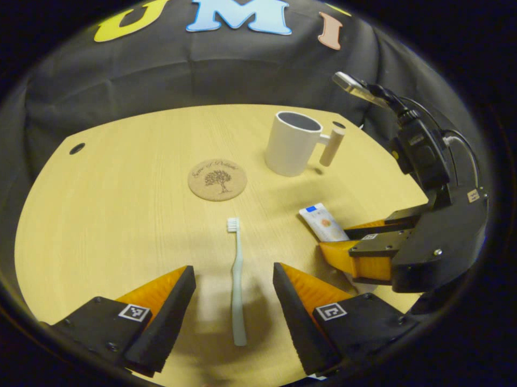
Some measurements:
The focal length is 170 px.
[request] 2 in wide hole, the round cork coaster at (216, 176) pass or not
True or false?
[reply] false
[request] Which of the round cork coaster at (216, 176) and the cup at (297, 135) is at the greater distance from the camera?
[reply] the round cork coaster
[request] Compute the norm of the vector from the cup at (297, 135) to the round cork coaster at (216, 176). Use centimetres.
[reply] about 15.4 cm
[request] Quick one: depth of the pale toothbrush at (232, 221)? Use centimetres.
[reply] about 23.0 cm
